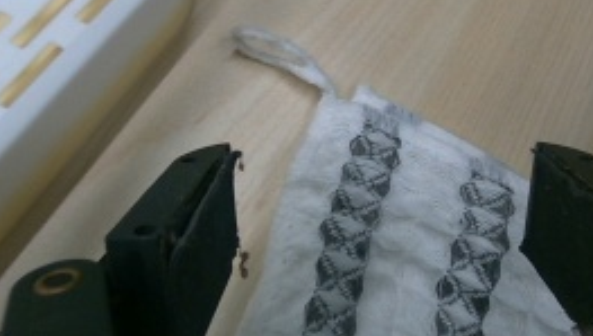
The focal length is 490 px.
Checking the rack at pixel <1, 62> against the spot at pixel <591, 210>, the one with less depth is the spot at pixel <591, 210>.
Looking through the camera, the spot at pixel <303, 77> is about fifteen centimetres away.
The direct distance between the rack at pixel <1, 62> and the spot at pixel <591, 210> works out to fifteen centimetres.
